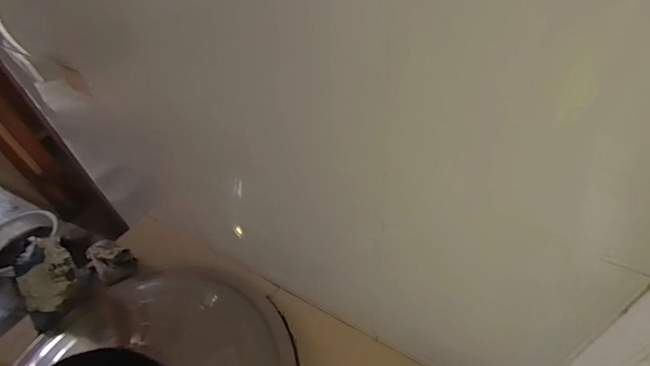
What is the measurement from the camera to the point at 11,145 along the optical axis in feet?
6.46

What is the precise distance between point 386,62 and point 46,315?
126.3cm

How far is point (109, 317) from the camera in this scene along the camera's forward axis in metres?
1.13

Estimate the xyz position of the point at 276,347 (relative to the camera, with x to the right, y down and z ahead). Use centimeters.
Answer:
(-12.4, 42.6, 96.3)

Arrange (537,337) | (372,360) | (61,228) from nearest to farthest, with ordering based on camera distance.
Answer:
(537,337)
(372,360)
(61,228)

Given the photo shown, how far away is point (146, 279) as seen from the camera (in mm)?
1206

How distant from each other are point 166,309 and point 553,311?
1150 millimetres

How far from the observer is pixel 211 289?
1.41 m

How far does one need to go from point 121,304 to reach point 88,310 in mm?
92

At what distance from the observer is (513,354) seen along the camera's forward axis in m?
0.89

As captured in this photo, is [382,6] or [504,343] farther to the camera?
[382,6]

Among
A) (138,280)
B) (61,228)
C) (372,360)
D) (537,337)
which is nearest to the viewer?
(537,337)

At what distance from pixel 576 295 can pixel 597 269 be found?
0.08 metres

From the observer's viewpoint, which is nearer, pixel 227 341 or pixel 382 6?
pixel 227 341

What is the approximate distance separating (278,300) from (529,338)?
667mm

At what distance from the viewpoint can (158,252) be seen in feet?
4.09

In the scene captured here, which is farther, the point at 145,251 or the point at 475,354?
the point at 145,251

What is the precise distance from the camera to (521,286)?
0.93 meters

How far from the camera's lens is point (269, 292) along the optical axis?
1.09m

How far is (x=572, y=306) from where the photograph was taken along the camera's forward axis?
0.85 meters

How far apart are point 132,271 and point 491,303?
1.06m

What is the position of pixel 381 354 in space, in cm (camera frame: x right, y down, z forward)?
(15.3, 45.6, 97.9)

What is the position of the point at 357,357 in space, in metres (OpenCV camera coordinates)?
(0.091, 0.473, 0.998)
